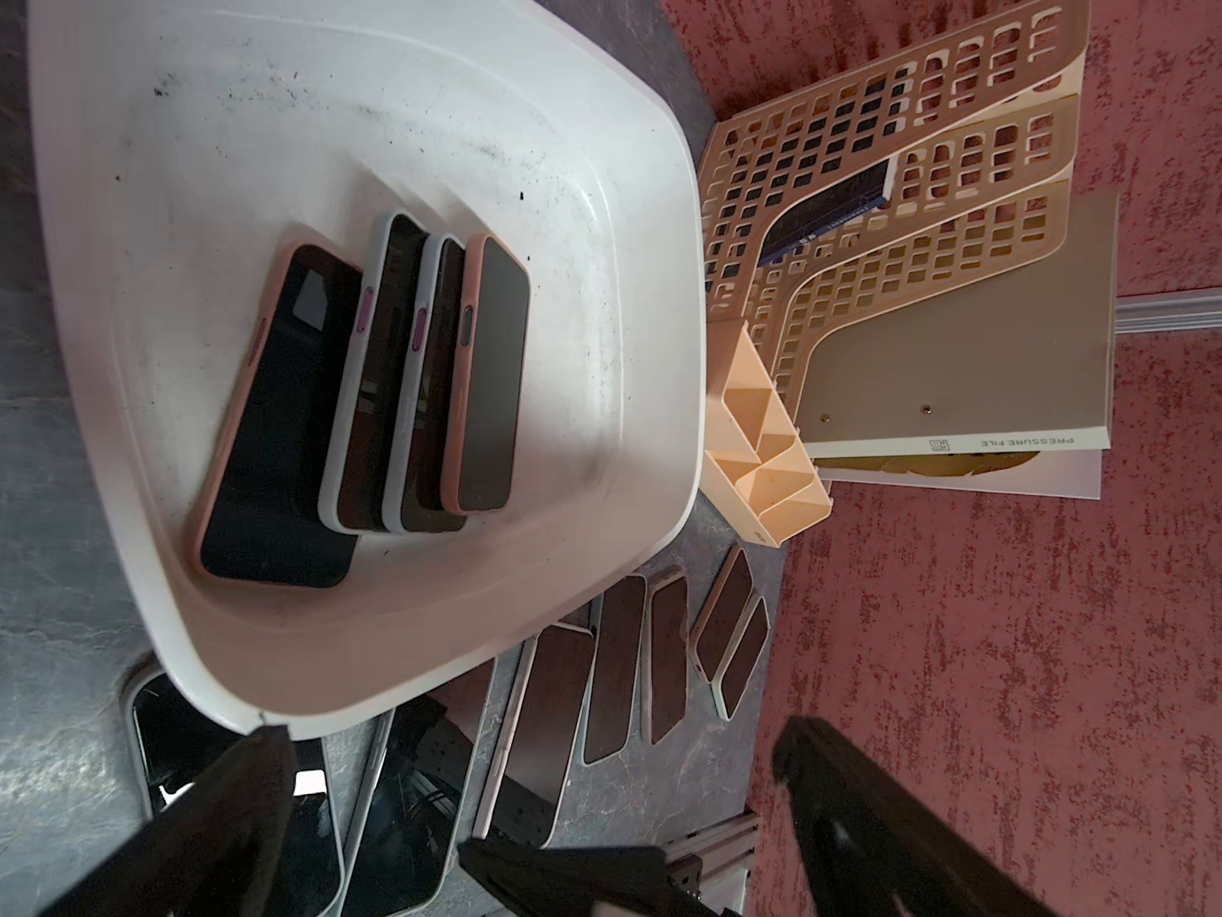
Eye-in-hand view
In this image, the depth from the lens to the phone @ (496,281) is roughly thirty centimetres.
